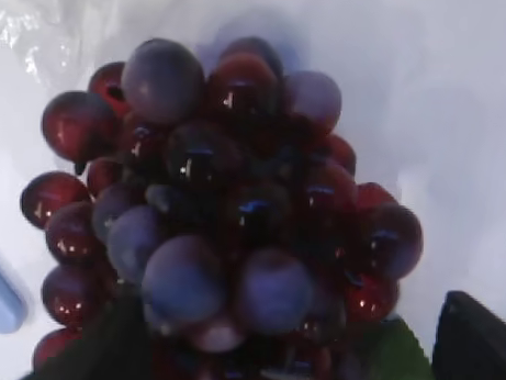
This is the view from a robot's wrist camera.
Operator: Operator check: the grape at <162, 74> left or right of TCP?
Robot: left
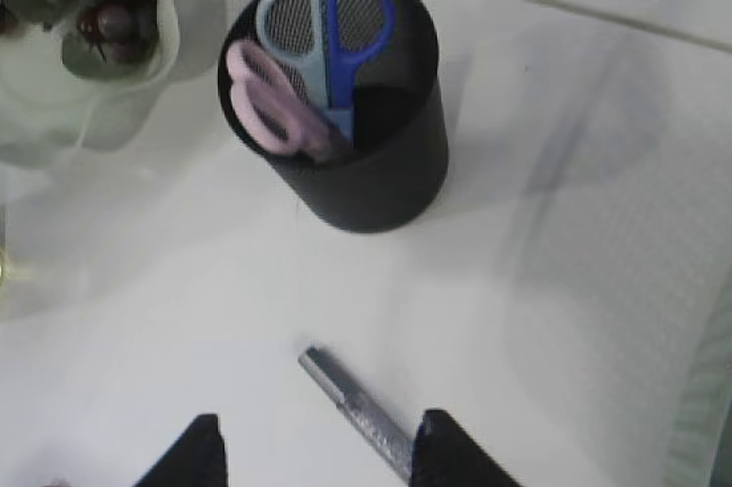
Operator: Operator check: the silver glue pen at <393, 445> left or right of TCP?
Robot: right
